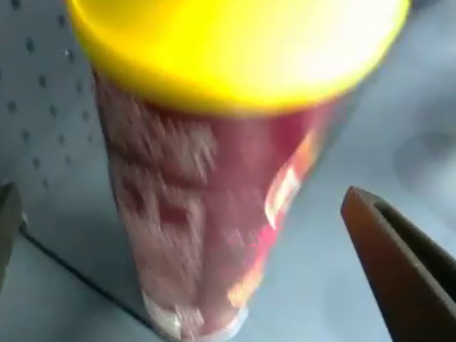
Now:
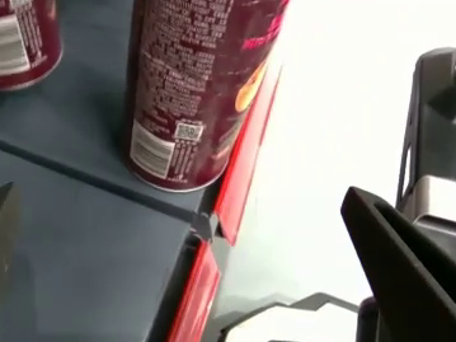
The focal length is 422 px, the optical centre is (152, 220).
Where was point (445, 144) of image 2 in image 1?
out of view
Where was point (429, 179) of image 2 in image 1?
out of view
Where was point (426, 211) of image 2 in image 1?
out of view
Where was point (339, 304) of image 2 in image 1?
out of view
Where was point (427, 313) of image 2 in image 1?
on the gripper
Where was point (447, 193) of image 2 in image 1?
out of view
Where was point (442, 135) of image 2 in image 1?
out of view
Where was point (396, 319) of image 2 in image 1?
on the gripper
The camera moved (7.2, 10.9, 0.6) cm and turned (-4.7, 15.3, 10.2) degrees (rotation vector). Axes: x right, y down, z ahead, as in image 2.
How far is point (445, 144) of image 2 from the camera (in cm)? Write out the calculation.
Match in image 1: out of view, so can't triangulate
Depth by eye ≈ 44.4 cm
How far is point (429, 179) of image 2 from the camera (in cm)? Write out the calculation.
Match in image 1: out of view, so can't triangulate
Depth by eye ≈ 42.0 cm
